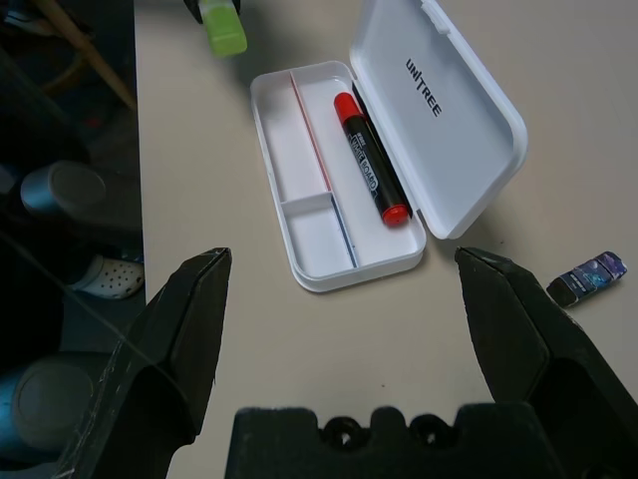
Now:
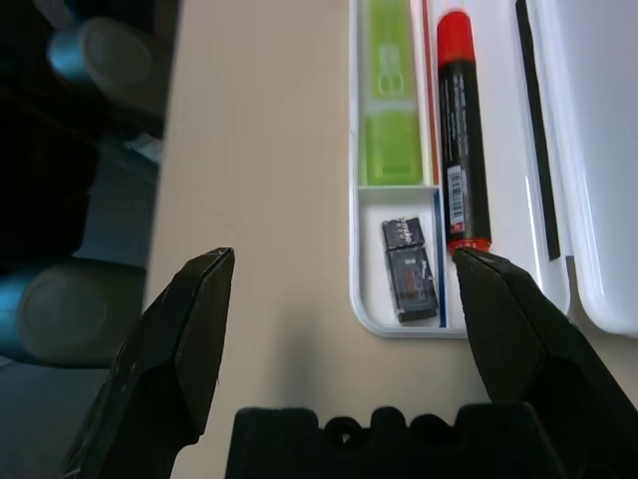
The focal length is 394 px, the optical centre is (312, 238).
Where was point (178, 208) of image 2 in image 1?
[160, 249]
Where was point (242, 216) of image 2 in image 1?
[207, 243]
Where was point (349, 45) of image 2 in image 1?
[256, 130]
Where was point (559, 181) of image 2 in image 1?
[401, 172]
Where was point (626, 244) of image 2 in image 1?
[439, 190]
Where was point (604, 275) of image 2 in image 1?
[437, 212]
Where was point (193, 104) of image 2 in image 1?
[158, 185]
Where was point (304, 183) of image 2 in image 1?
[245, 214]
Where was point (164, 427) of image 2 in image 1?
on the gripper
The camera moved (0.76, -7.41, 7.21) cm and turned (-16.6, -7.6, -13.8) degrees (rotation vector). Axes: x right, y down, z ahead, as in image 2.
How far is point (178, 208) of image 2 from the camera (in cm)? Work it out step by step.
Match in image 1: (160, 249)
Lens distortion: small
Without the rotation = (160, 249) rotated by (16.6, 7.6, 13.8) degrees = (227, 104)
Parallax in y = 104 - 208 = -104 px
Pixels from centre = 104 - 238 = -134 px
Depth = (focal length * move down - pixels from centre * move ahead) / parallax = (394 * (-7.41) - (-134) * 7.21) / (-104) = (-2919.54 - (-966.14)) / (-104) = -1953.4 / (-104) = 18.8 cm
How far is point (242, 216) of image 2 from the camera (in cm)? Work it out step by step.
Match in image 1: (207, 243)
Lens distortion: small
Without the rotation = (207, 243) rotated by (16.6, 7.6, 13.8) degrees = (273, 108)
Parallax in y = 108 - 216 = -108 px
Pixels from centre = 108 - 238 = -130 px
Depth = (focal length * move down - pixels from centre * move ahead) / parallax = (394 * (-7.41) - (-130) * 7.21) / (-108) = (-2919.54 - (-937.3)) / (-108) = -1982.24 / (-108) = 18.4 cm
